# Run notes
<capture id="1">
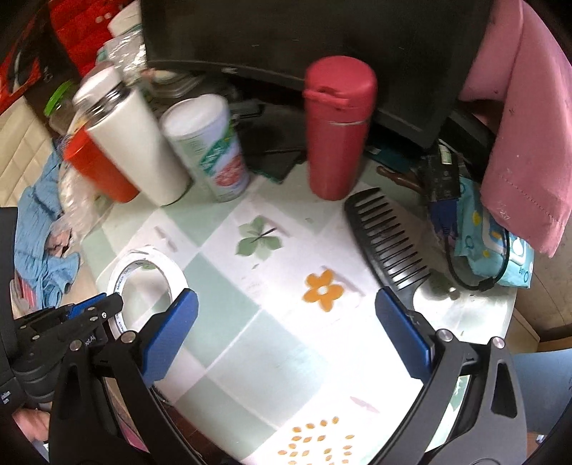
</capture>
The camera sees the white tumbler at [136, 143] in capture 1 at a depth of 0.178 m.
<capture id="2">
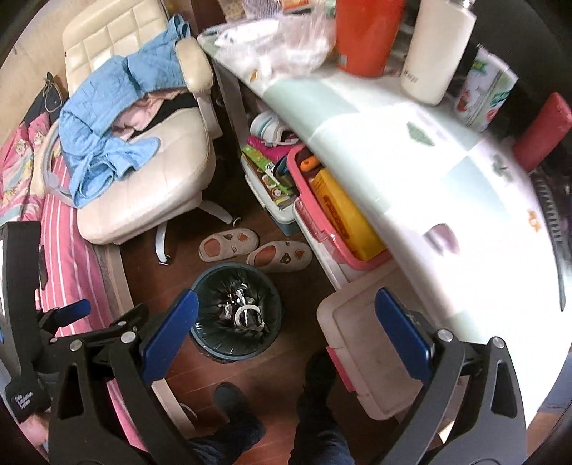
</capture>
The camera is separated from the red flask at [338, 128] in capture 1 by 0.158 m.
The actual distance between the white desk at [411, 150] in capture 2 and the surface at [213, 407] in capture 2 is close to 1.046 m.
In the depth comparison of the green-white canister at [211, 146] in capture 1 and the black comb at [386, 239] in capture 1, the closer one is the green-white canister.
